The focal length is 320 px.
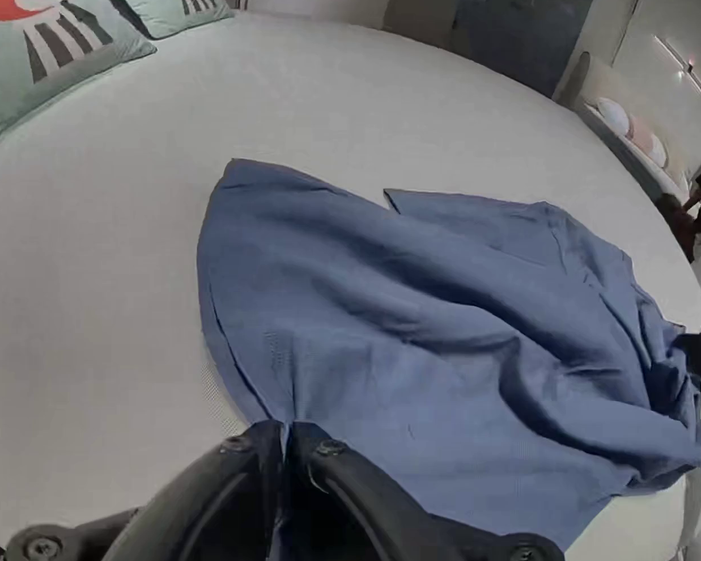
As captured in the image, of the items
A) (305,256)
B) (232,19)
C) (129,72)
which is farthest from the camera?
(232,19)

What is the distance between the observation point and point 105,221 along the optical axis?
0.639 ft

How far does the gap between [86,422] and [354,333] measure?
159 mm

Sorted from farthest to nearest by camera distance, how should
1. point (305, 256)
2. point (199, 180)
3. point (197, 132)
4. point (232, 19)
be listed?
point (232, 19) → point (197, 132) → point (199, 180) → point (305, 256)

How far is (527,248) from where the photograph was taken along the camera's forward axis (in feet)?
0.915

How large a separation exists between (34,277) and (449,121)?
1.792 feet

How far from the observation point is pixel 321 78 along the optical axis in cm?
45.5

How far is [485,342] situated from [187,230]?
219 mm

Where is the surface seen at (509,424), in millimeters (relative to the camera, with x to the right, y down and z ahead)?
(102, 87, 175)

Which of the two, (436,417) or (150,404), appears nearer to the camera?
(150,404)

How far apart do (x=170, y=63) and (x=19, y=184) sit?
36.4cm

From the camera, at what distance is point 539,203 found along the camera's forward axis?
0.353m

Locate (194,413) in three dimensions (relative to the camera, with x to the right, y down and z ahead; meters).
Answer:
(-0.077, 0.069, 0.141)

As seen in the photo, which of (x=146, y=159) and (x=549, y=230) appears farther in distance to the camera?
(x=549, y=230)

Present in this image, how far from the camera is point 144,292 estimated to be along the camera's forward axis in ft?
0.566

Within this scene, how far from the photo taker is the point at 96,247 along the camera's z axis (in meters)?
0.180

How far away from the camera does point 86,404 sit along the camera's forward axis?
0.124 metres

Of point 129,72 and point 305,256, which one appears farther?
point 129,72

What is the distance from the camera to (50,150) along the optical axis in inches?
9.00

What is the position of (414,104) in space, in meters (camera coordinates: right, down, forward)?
(0.110, -0.276, 0.462)

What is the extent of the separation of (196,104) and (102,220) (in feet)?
0.716

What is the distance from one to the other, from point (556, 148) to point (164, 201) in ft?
2.375

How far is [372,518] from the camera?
0.195ft
